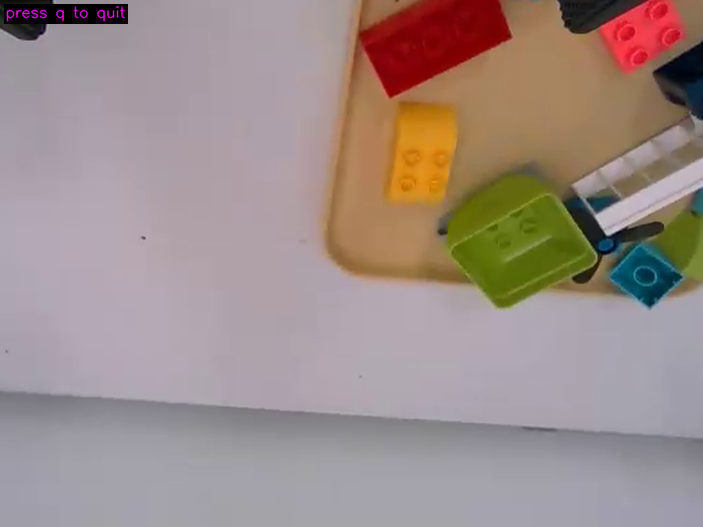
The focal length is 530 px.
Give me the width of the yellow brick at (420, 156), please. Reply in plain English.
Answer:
0.033 m wide.
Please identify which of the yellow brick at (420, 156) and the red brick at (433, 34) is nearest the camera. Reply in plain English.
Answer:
The red brick is closer to the camera.
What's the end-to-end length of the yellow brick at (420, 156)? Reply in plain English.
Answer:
0.057 m, roughly.
